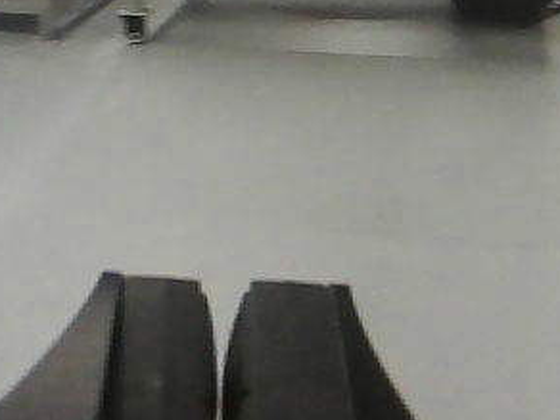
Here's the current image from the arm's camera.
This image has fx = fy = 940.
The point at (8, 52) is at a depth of 9.1 feet.
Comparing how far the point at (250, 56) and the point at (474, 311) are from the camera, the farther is the point at (250, 56).
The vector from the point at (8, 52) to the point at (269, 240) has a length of 4.3 feet.
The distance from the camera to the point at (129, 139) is 7.4 feet.
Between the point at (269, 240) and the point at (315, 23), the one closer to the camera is the point at (269, 240).
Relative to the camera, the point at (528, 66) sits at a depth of 8.7 feet.
